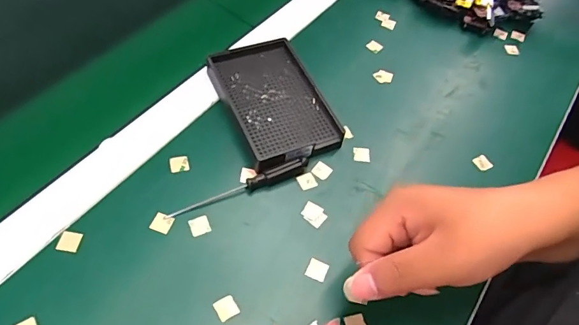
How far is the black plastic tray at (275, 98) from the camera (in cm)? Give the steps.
Edge pixels: (254, 45), (311, 157)
Physical span parallel to the image plane: about 12.5 cm
Span in the image = sqrt((311 - 254)^2 + (157 - 45)^2) = 126 px
Focal length: about 430 px
Depth = focal length * physical span / span in the image = 430 * 12.5 / 126 = 42.7 cm
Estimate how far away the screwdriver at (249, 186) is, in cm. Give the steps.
Edge pixels: (168, 218), (308, 162)
Physical span parallel to the image plane: about 13.1 cm
Span in the image = sqrt((308 - 168)^2 + (218 - 162)^2) = 151 px
Depth = focal length * physical span / span in the image = 430 * 13.1 / 151 = 37.3 cm
